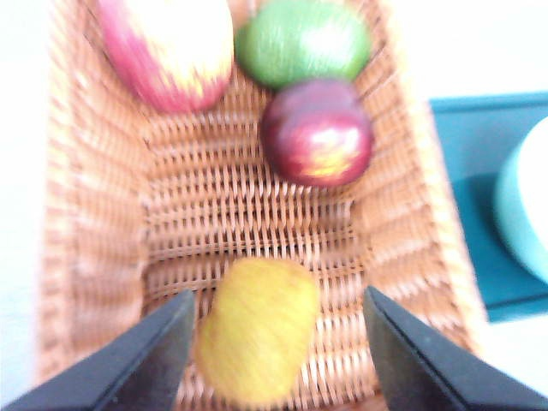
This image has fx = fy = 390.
Q1. What distance is point 110,246 from the camera at?
A1. ~20.0cm

Q2. Looking at this photo, would you say point 478,225 is nearer to the camera than point 92,239? (Y/N)
A2. N

Q3. Where along the depth axis is point 90,329, counting from the camera?
A3. ~17.7cm

Q4. I'd like to know the distance between point 92,239 and point 528,34.
A4. ~37.6cm

Q5. If I'm looking through this camera, how far away is point 445,124?
A5. ~29.3cm

Q6. i need the depth for point 528,34
A6. ~33.6cm

Q7. the depth at point 92,203?
A7. ~19.4cm

Q8. How far is point 92,203 away from point 445,124?
A8. ~24.6cm

